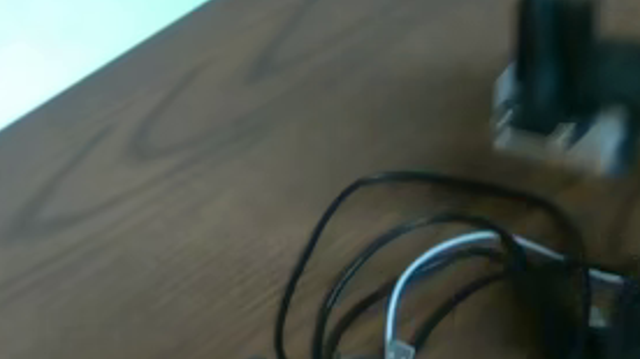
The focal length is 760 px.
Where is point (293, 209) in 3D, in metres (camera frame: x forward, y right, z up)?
(0.461, -0.016, -0.018)

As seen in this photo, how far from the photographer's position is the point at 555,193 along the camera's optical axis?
1.422 feet

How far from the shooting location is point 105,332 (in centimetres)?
43.0

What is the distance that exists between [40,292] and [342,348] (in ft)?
0.624

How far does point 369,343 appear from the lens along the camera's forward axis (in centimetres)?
39.7

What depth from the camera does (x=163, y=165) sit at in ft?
1.652

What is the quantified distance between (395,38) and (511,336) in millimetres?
244

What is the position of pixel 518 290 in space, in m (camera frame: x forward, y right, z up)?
(0.400, 0.104, -0.058)

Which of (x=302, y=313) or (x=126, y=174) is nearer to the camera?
(x=302, y=313)

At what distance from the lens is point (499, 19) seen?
53.4 centimetres

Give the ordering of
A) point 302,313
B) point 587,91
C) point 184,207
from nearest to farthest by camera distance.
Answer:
point 587,91
point 302,313
point 184,207

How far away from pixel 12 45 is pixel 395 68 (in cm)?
27.2

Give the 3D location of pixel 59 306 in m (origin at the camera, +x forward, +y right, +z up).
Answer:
(0.448, -0.154, -0.075)

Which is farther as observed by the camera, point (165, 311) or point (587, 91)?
point (165, 311)

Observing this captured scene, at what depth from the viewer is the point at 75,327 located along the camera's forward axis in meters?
0.436

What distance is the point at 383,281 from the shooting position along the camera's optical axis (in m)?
0.418

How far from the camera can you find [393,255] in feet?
1.404

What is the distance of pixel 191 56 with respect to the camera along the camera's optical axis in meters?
0.572

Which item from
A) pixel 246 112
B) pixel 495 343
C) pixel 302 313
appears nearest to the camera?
pixel 495 343

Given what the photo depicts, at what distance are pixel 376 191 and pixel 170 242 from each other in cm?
12.9

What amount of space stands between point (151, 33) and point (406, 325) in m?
0.329

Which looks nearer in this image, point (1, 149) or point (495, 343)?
point (495, 343)

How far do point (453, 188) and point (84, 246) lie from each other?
0.755ft
